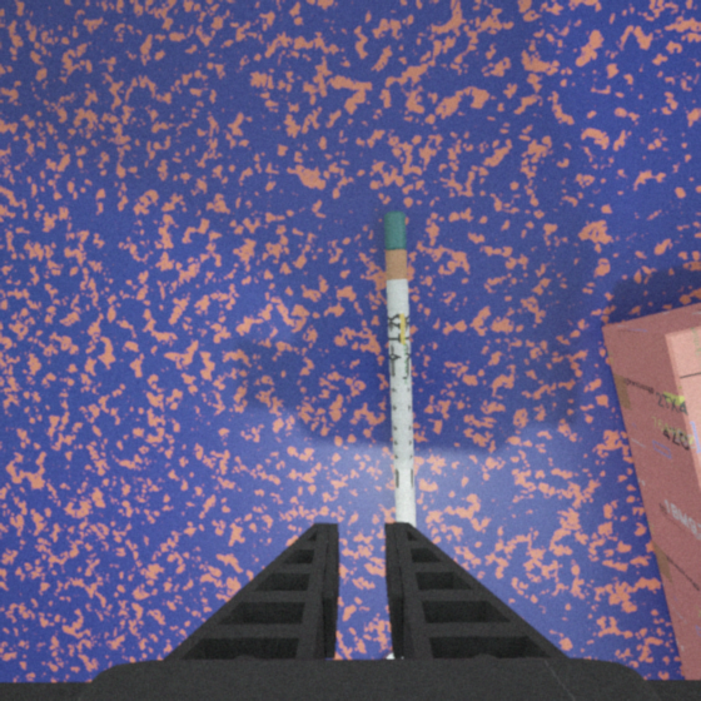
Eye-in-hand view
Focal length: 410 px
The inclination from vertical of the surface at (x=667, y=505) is 0 degrees.
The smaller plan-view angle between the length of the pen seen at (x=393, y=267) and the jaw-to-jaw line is 88 degrees.
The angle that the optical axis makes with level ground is 80 degrees.
